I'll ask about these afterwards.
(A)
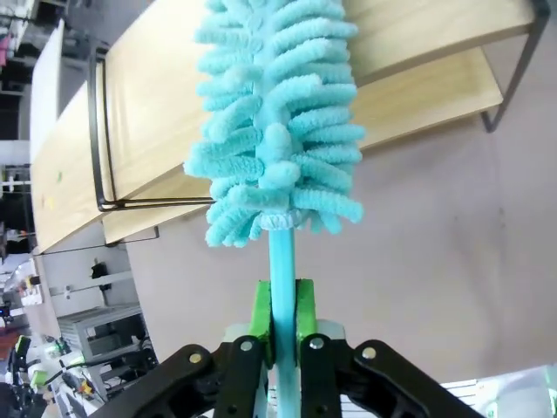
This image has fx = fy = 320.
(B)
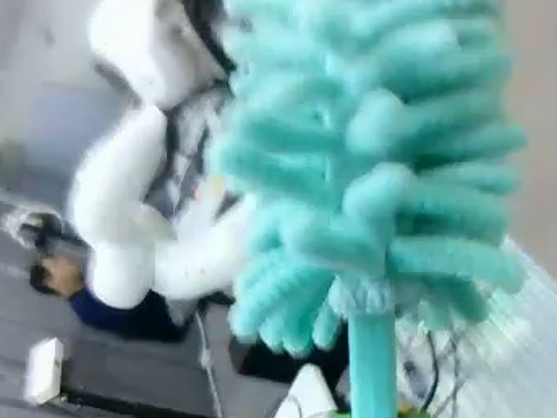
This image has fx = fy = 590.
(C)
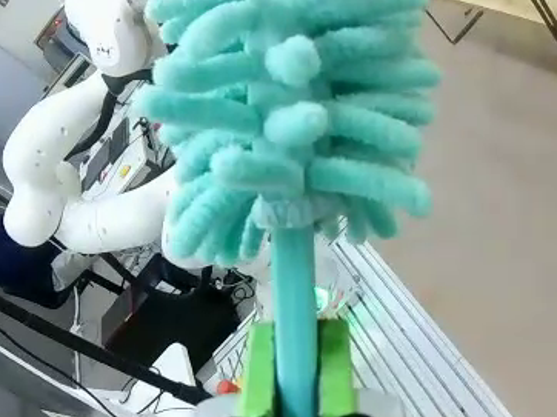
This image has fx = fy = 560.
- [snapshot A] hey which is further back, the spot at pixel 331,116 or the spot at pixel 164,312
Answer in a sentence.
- The farther one is the spot at pixel 164,312.
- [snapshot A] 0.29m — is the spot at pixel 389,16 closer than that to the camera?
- yep
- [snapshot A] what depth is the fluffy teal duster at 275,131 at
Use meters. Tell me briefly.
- Somewhere near 0.101m.
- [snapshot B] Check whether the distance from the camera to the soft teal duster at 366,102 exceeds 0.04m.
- yep
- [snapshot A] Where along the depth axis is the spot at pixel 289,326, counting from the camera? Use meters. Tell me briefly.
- Close to 0.118m.
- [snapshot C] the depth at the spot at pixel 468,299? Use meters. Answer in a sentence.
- The camera is 0.738m from the spot at pixel 468,299.
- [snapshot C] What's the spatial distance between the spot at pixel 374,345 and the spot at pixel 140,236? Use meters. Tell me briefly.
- 0.487m or so.
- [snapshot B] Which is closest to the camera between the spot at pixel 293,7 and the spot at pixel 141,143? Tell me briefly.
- The spot at pixel 293,7, I think.
